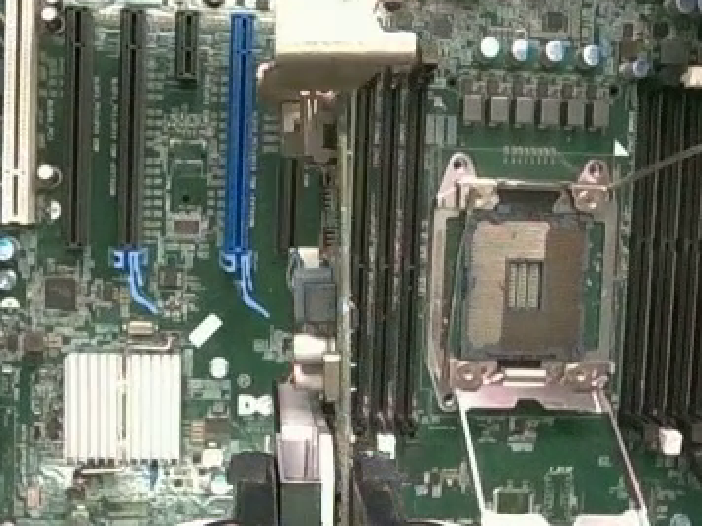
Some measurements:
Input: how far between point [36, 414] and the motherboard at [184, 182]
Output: 4.2 inches.
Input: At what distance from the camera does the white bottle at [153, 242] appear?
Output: No white bottle in this image.
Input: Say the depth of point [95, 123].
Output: 11.2 inches.
